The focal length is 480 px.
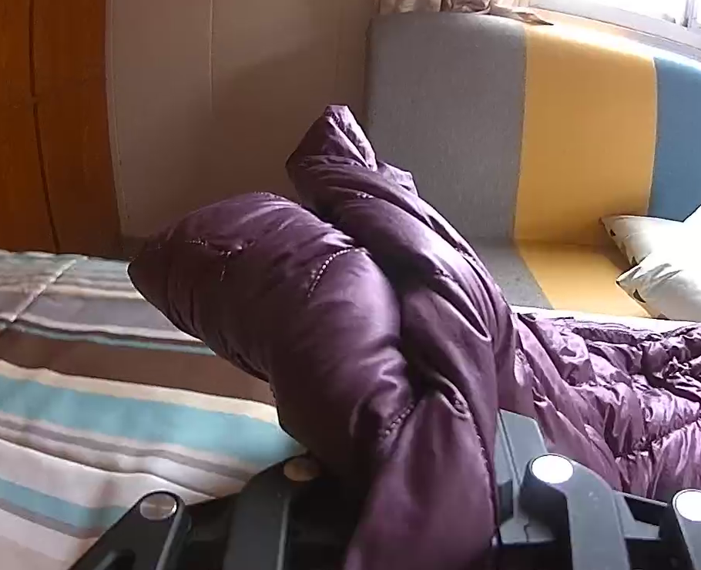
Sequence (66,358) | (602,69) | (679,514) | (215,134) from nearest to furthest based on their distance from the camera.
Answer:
(679,514) → (66,358) → (602,69) → (215,134)

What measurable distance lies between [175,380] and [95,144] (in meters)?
1.41

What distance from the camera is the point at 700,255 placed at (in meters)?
0.72

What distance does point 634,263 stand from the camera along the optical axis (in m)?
0.93

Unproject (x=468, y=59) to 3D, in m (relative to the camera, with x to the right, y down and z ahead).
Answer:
(0.269, -0.536, 1.009)

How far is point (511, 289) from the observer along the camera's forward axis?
0.93 m

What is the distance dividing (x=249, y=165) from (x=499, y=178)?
821 mm

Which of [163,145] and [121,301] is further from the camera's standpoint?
[163,145]

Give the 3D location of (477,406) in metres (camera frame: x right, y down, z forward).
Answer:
(0.023, 0.022, 0.081)

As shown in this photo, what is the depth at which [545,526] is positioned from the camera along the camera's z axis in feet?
0.22

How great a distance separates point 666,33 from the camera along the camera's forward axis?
1145 millimetres

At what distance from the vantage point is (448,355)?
8.6 centimetres

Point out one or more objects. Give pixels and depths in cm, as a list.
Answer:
- purple quilted jacket (344,303): 8.9 cm

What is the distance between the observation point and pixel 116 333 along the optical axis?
0.43 m

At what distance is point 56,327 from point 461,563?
0.49 m

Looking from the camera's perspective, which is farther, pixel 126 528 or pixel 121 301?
pixel 121 301

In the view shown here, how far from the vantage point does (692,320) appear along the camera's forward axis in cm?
67.1

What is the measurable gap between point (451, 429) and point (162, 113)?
5.382ft
